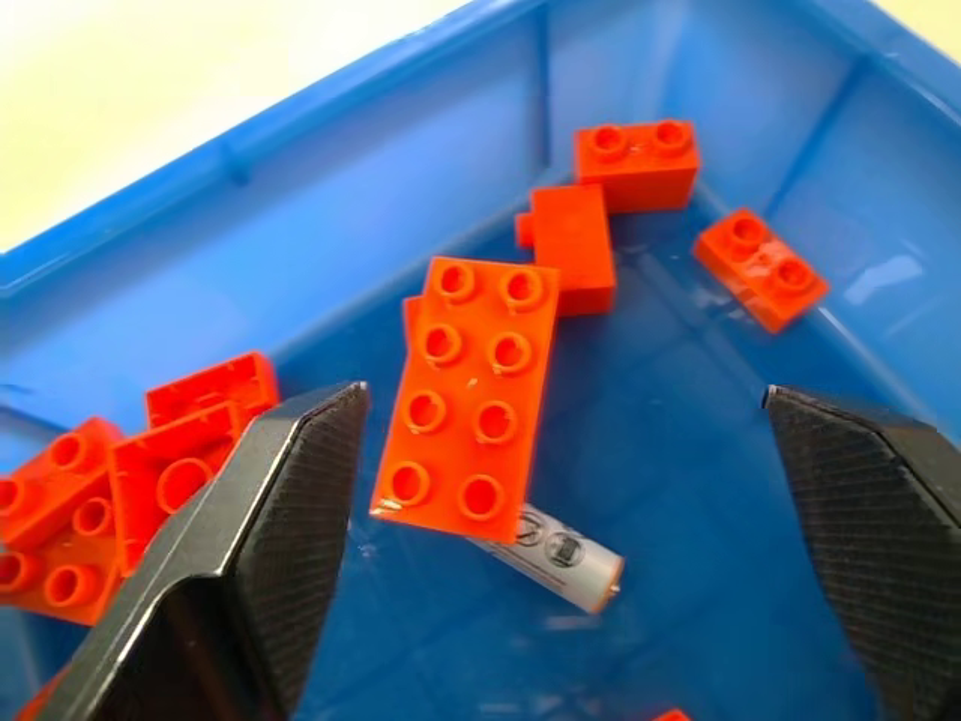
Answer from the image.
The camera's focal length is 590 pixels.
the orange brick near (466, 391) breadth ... 31mm
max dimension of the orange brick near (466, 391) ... 62mm
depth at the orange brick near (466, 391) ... 129mm
